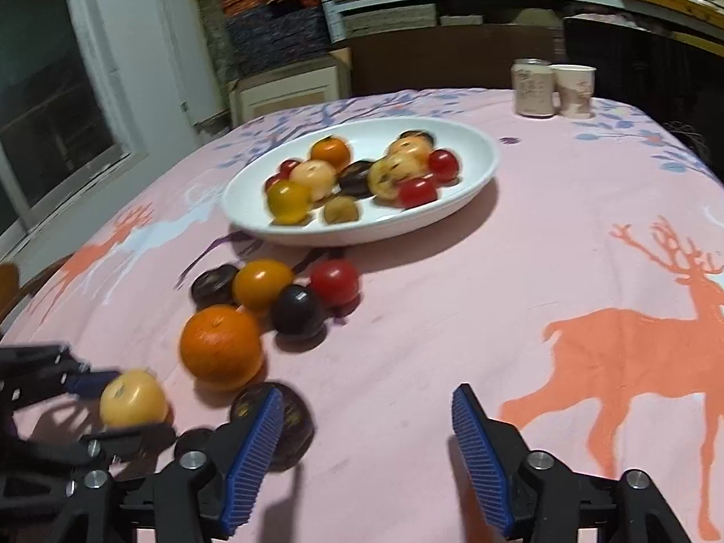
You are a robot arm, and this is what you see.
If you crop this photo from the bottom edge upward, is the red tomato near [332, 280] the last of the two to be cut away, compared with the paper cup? no
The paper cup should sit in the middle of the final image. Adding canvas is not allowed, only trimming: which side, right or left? left
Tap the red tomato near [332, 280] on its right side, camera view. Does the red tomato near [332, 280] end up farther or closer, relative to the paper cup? farther
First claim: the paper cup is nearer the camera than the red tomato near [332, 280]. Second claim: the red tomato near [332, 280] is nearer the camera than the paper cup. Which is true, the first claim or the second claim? the second claim
